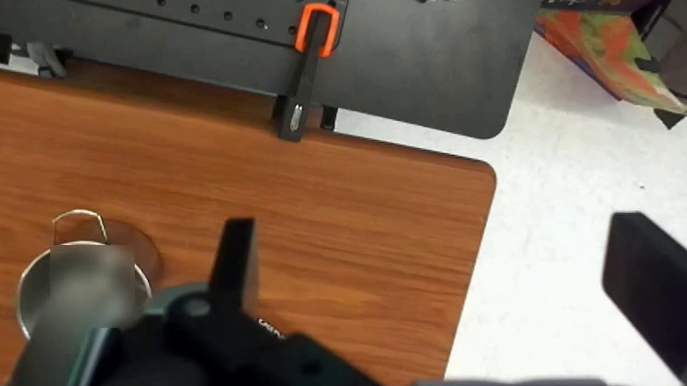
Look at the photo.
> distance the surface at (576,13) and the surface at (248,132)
around 72.9 cm
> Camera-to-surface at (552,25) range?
around 120.5 cm
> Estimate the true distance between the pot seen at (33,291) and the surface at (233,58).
around 22.7 cm
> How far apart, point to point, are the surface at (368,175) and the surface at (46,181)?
around 25.5 cm
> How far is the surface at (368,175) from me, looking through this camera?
around 52.5 cm
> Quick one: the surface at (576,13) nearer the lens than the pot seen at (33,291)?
no
